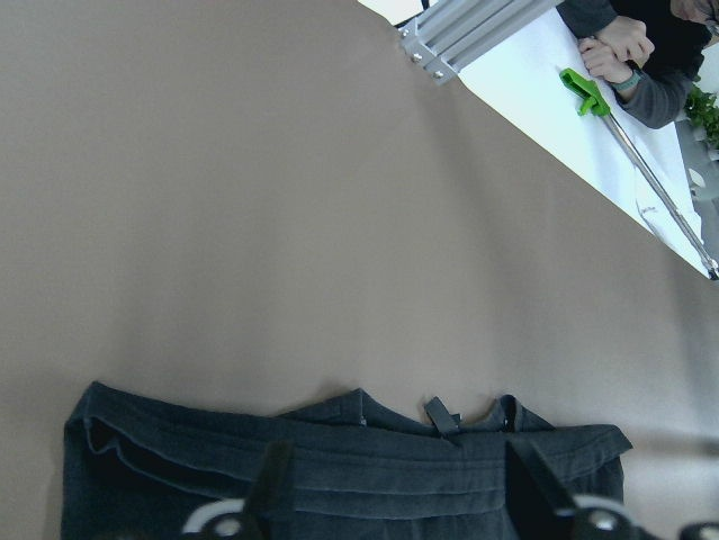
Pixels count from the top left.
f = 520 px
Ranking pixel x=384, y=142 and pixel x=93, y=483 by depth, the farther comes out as pixel x=384, y=142.
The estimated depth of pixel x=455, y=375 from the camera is 43.2 cm.
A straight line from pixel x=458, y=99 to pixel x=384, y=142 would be 15.4 cm long.
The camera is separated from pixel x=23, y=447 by 21.4 cm.
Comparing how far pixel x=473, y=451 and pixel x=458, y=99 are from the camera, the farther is pixel x=458, y=99.
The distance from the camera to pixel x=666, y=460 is 68.5 cm.
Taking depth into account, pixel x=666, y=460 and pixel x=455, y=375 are 44.4 cm apart.
